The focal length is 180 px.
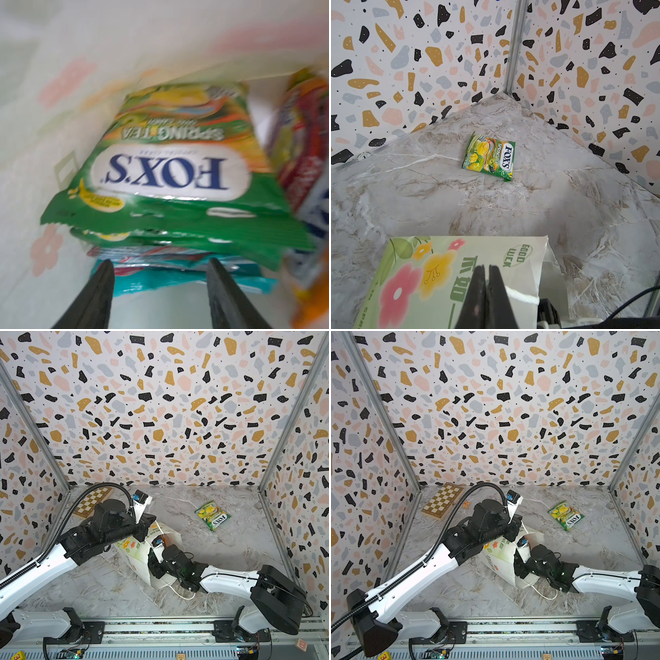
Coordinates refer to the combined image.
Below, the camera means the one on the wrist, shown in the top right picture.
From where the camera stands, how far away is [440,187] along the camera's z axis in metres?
0.482

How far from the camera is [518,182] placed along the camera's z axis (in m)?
0.523

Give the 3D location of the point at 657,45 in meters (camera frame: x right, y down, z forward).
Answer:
(0.402, -0.277, 0.487)

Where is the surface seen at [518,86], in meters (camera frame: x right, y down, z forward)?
(0.100, -0.315, 0.822)

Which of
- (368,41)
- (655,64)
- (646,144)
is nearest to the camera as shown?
(368,41)

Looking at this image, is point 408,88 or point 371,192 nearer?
point 371,192

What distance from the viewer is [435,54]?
0.543m

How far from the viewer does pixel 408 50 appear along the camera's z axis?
48.8cm

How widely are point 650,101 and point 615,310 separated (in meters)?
0.508

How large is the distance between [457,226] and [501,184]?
0.162 m

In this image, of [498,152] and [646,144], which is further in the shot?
[646,144]

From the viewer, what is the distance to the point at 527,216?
1.511 feet

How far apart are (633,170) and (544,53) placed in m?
0.488

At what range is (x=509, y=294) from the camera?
0.109 metres

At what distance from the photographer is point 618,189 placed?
55.9 centimetres

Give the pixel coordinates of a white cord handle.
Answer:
(525, 298)

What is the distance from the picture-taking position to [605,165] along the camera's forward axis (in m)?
0.612

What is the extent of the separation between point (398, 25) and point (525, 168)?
467 mm
